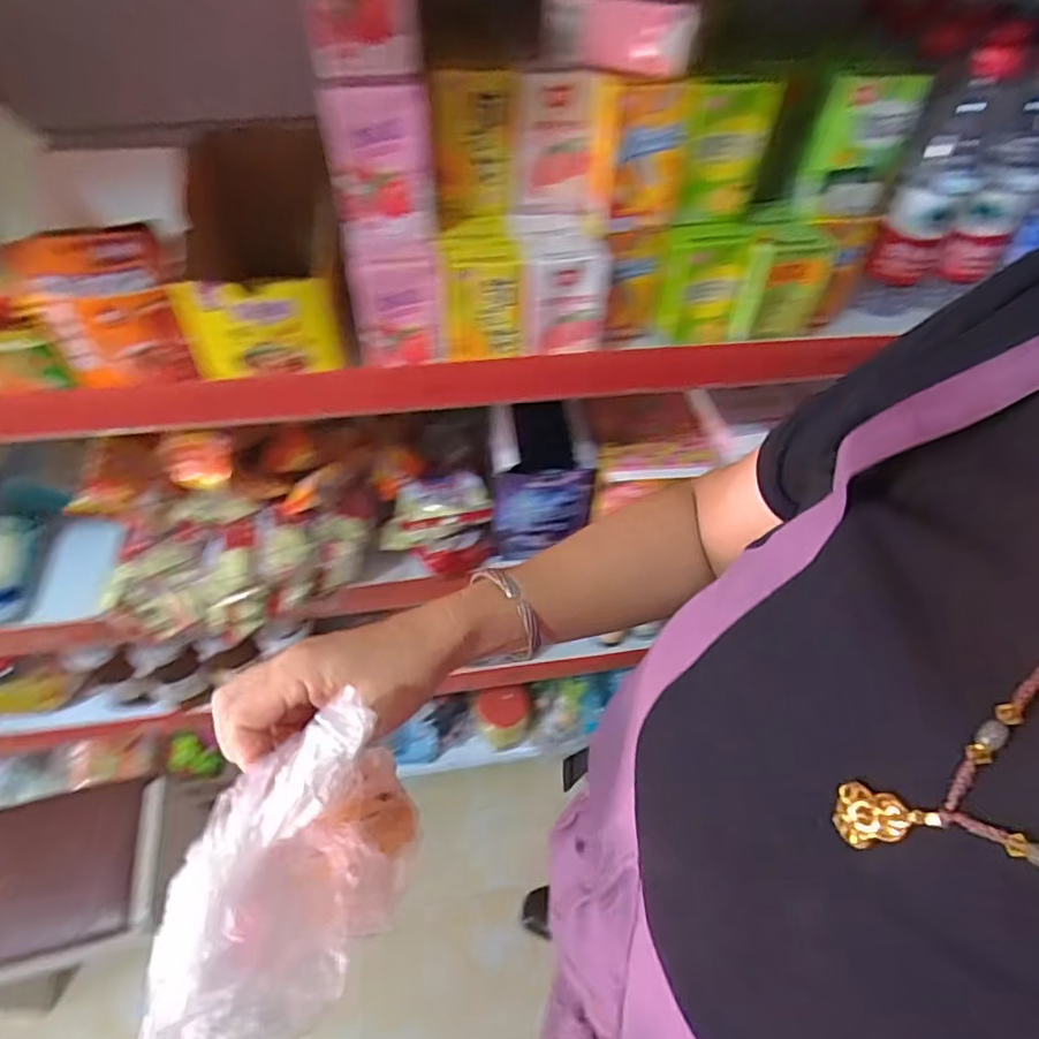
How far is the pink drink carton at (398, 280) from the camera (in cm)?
53.5
